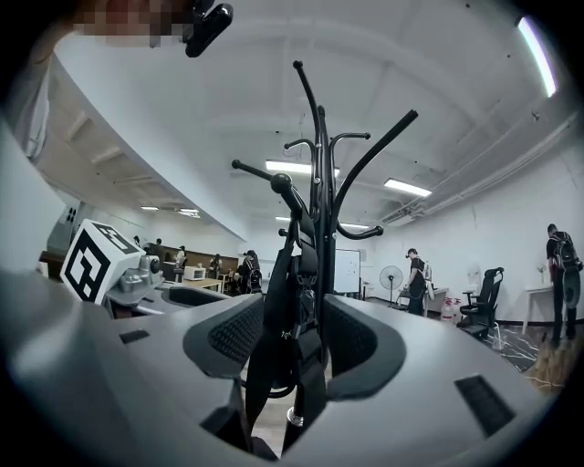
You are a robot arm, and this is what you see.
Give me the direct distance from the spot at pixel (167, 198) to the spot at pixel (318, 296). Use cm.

633.1 cm.

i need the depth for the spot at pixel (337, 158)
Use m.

2.770 m.

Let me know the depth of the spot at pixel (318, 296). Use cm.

19.1 cm.

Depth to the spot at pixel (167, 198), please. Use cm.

411.7 cm.

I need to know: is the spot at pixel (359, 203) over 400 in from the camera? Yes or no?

No.

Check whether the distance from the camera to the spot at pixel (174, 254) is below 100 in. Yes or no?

No.

